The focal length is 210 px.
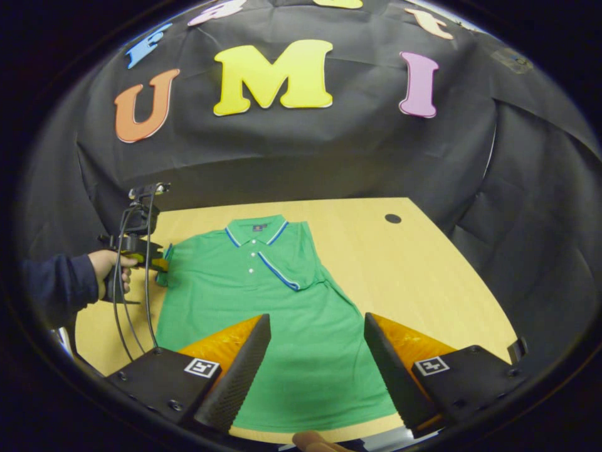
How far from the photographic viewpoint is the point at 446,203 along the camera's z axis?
71.0 cm

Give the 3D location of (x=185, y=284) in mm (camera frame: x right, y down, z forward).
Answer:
(-266, 148, 388)

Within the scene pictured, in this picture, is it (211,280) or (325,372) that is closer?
(325,372)

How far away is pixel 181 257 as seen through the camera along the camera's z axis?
0.467 m

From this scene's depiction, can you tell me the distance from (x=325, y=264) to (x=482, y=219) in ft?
2.512

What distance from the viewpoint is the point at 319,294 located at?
37.2 cm

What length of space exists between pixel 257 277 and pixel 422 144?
0.705m

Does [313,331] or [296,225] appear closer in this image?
[313,331]

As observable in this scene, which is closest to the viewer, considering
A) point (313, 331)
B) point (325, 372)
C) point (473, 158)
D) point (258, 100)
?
point (325, 372)

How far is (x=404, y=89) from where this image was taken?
0.433 metres

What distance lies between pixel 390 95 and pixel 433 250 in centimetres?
55.0

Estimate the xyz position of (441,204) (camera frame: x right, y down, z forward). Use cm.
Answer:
(61.2, -11.3, 71.9)

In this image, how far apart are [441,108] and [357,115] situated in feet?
1.106

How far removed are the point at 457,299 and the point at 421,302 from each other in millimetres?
98

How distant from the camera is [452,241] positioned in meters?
0.808

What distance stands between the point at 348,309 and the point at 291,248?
0.223 meters

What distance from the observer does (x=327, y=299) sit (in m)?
0.361

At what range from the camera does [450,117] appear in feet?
1.543

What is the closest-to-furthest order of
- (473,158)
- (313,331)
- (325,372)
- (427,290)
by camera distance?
(325,372)
(313,331)
(427,290)
(473,158)

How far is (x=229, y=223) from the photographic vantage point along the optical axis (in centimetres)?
60.3

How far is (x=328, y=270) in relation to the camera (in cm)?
42.7

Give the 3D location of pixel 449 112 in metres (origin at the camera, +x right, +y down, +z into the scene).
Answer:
(0.522, -0.479, 0.458)
